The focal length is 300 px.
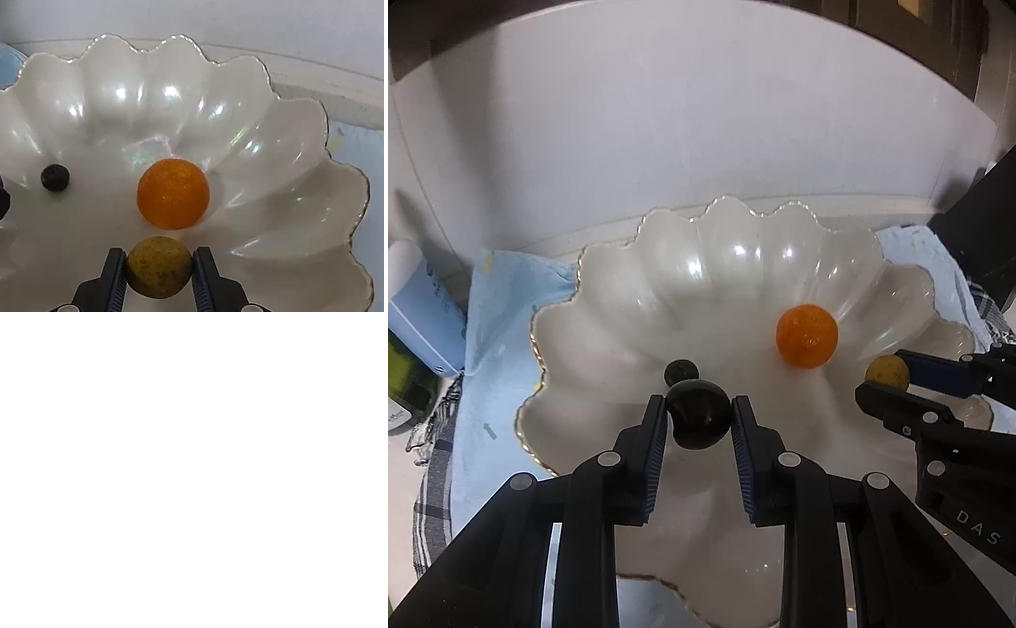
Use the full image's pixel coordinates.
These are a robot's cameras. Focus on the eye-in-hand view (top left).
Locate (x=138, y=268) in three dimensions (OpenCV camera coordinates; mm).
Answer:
(-19, 42, 103)

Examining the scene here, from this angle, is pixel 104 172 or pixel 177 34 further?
pixel 177 34

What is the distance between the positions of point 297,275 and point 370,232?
3.81 inches

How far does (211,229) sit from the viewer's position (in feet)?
0.621

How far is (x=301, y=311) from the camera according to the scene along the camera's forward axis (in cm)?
12.3

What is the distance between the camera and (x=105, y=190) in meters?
0.207

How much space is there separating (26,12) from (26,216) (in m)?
0.196

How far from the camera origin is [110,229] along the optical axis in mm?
188

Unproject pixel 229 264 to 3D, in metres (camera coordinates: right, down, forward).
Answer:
(0.024, 0.065, 0.172)

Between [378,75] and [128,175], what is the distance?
24.6 centimetres

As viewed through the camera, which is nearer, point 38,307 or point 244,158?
point 38,307

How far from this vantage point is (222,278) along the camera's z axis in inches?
3.66

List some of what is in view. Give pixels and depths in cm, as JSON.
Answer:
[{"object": "scalloped white bowl", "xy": [299, 152], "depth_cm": 18.3}, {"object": "speckled yellow fruit", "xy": [159, 273], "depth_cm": 10.2}, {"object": "small dark berry", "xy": [55, 177], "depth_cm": 19.9}]

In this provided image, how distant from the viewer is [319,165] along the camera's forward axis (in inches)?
6.69

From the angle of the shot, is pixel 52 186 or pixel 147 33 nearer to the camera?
pixel 52 186

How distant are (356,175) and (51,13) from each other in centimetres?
27.8

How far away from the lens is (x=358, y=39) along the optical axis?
21.6cm

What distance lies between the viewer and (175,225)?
0.583 feet
